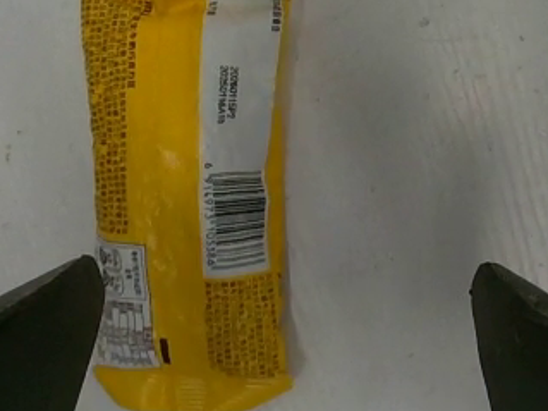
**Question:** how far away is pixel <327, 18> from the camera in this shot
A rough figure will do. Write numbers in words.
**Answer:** Twenty centimetres

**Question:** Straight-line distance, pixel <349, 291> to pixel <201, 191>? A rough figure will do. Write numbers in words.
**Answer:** Six centimetres

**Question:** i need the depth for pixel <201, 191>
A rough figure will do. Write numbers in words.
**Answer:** Nineteen centimetres

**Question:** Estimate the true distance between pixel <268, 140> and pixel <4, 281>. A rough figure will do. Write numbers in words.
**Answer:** Ten centimetres

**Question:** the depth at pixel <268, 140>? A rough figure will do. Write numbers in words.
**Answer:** Twenty centimetres

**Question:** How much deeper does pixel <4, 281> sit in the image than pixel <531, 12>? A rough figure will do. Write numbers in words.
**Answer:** Four centimetres

